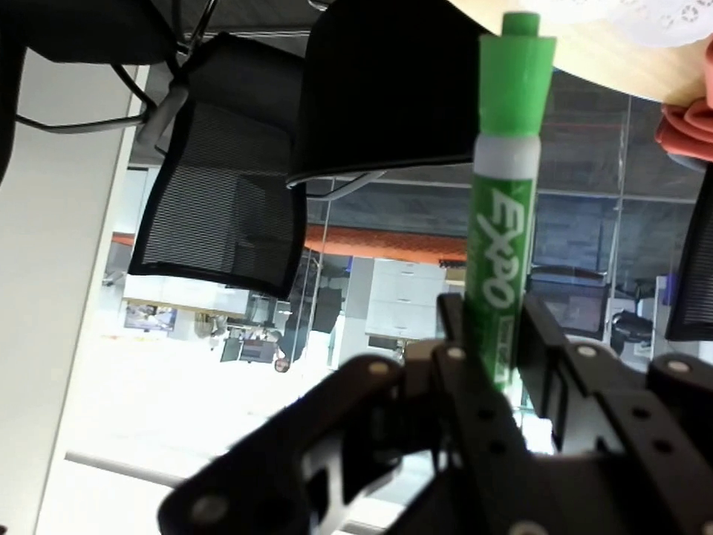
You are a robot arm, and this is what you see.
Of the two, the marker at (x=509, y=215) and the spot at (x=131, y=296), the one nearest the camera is the marker at (x=509, y=215).
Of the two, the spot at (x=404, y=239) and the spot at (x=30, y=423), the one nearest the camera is the spot at (x=30, y=423).
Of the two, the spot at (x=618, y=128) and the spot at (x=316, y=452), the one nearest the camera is the spot at (x=316, y=452).
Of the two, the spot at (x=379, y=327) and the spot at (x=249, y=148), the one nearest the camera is the spot at (x=249, y=148).
